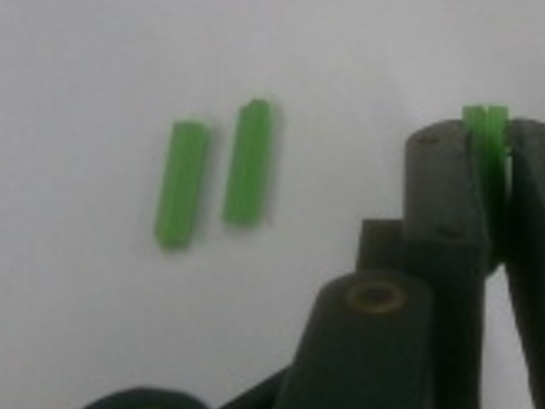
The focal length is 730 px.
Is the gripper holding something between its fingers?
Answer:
Yes, the gripper has a green piece held between its fingers.
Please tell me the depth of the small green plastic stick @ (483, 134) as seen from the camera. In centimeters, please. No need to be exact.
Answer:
approx. 9cm
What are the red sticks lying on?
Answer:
The sticks are green, on a pale surface.
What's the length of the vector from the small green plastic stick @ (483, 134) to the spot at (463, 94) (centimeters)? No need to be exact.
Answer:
approx. 6cm
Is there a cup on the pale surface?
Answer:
No, there's no cup in view.
